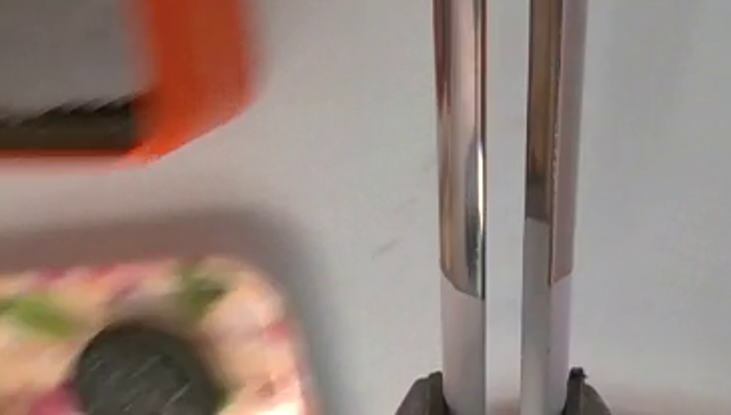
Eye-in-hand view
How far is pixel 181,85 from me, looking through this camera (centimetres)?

roughly 21.6 centimetres

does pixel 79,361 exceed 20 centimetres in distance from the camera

yes

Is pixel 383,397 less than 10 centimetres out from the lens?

no

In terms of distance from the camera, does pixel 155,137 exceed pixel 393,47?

no

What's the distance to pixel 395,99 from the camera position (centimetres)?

roughly 25.3 centimetres

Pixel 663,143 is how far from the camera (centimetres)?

roughly 23.9 centimetres

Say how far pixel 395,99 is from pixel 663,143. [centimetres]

roughly 7.8 centimetres

